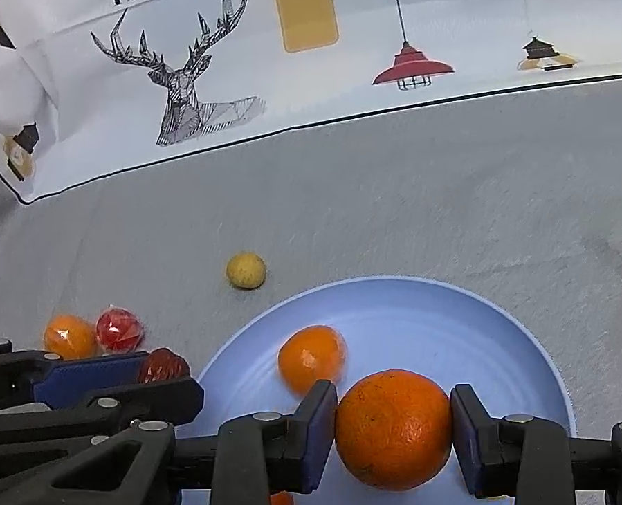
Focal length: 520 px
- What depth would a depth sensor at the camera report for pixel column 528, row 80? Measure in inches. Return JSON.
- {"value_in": 17.5}
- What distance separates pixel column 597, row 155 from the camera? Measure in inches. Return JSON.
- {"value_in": 13.9}
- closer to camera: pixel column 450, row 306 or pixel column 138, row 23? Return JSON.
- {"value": "pixel column 450, row 306"}
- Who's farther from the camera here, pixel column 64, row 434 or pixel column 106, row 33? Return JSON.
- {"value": "pixel column 106, row 33"}
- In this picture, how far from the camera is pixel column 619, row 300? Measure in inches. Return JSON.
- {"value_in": 10.4}
